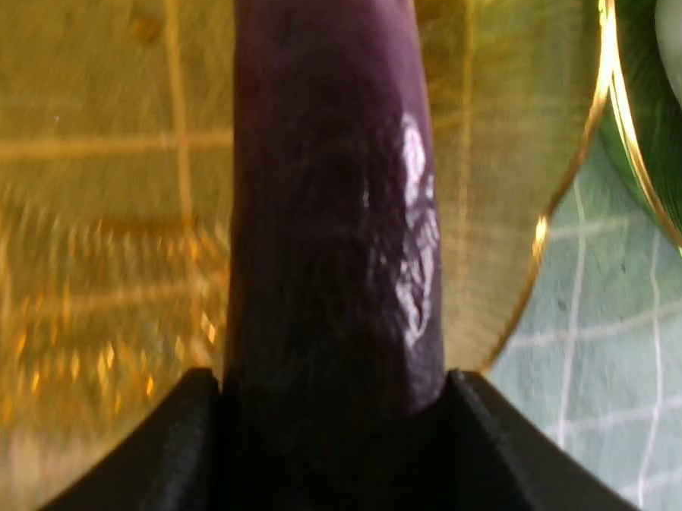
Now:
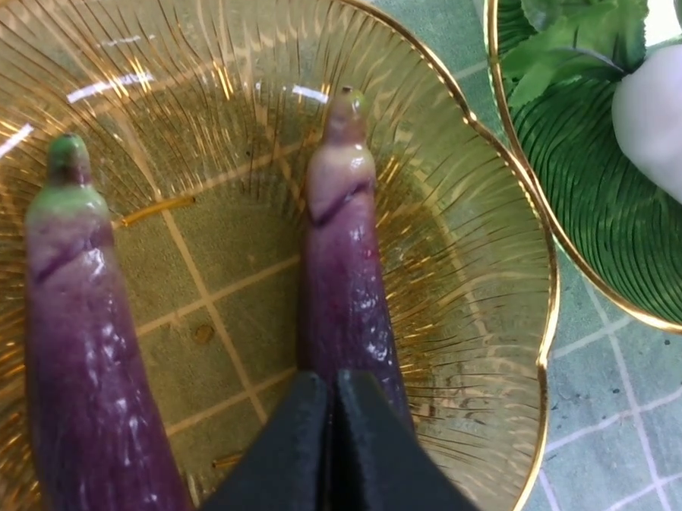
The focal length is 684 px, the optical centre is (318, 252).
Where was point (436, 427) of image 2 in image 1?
hidden
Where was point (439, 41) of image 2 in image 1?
out of view
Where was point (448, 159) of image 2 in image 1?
out of view
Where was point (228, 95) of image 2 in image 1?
out of view
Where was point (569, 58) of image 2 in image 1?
out of view
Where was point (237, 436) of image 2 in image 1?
[143, 191]
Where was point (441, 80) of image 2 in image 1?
out of view
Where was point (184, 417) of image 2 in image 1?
[78, 134]
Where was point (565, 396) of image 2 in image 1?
hidden
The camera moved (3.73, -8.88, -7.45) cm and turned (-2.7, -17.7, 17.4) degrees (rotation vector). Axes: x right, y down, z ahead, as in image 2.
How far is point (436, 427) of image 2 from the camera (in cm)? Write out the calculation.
In image 1: hidden, so can't triangulate
Estimated depth ≈ 26.6 cm
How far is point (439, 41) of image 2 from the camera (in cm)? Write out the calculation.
In image 1: out of view, so can't triangulate
Estimated depth ≈ 25.7 cm
